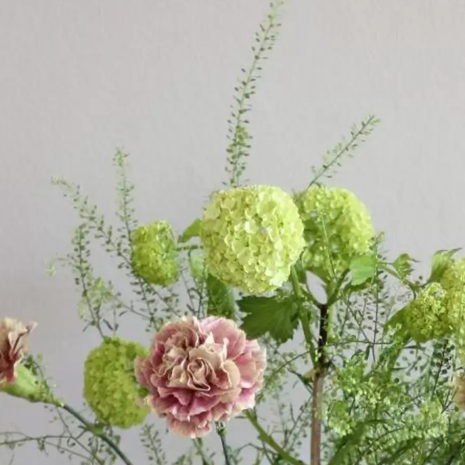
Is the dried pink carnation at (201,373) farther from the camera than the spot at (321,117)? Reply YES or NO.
NO.

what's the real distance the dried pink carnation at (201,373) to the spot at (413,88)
42.1 cm.

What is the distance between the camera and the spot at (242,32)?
177.8 cm.

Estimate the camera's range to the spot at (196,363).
144.2 cm.

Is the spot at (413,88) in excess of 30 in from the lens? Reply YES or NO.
YES.

